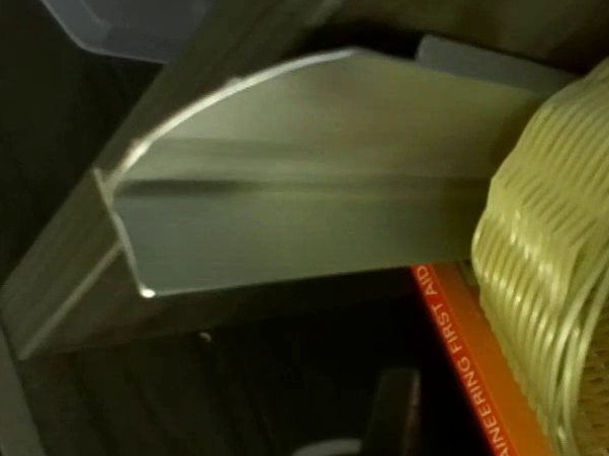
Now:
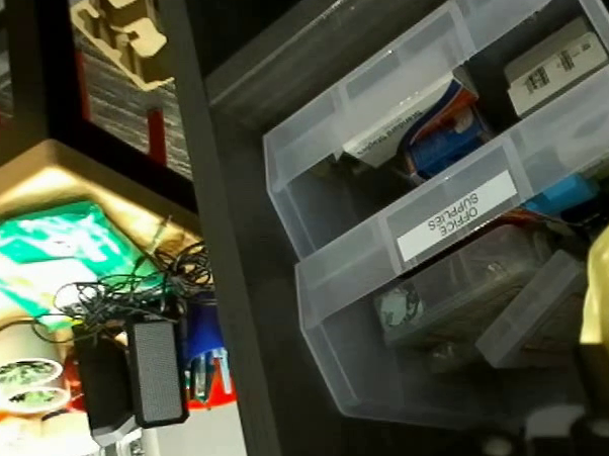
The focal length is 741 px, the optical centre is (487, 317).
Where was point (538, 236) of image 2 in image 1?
out of view
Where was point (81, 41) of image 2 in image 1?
out of view
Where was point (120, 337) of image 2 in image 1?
hidden
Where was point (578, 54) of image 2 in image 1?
out of view
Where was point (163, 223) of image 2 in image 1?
out of view
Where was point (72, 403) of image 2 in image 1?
hidden
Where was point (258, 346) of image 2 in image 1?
out of view
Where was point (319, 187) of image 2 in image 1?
out of view
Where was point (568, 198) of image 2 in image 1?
out of view
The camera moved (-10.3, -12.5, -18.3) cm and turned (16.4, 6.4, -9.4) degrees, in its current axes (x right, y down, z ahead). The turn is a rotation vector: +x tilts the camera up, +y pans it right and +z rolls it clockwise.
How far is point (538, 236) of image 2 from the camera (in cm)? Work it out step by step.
In image 1: out of view, so can't triangulate
Depth by eye ≈ 53.9 cm
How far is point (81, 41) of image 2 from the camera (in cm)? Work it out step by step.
In image 1: out of view, so can't triangulate
Depth by eye ≈ 169.6 cm
